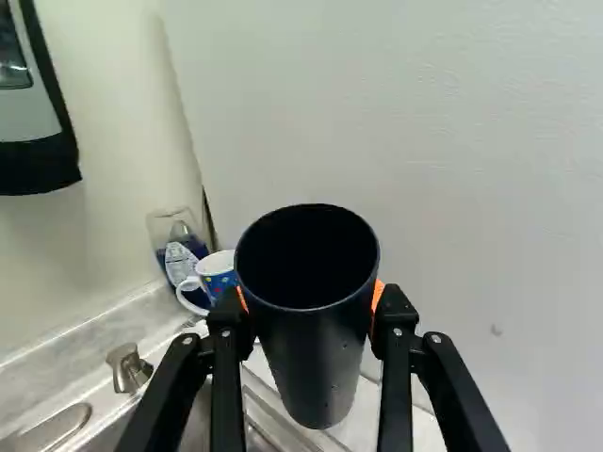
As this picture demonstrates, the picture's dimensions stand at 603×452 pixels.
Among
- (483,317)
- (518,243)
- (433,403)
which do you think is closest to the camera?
(433,403)

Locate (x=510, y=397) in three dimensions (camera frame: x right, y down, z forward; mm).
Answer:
(203, 166, 221)

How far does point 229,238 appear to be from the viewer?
0.459 m

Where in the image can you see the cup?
(315, 330)

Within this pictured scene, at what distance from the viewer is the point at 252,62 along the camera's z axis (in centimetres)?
27.3

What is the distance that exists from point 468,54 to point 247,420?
17.85 inches

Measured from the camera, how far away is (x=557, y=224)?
159 millimetres

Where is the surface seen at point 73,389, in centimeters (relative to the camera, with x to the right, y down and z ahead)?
(-38.5, 25.3, 35.2)

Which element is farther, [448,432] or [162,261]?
[162,261]

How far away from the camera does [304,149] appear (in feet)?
0.887

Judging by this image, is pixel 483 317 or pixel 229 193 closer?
pixel 483 317

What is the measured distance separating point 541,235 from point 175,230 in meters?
0.506

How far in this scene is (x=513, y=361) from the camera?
0.208m

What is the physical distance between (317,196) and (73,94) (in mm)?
392

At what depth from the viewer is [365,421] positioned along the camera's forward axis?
287 millimetres

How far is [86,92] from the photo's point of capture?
1.084 ft

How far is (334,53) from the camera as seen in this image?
212 mm

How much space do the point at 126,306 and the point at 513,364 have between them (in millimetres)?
571
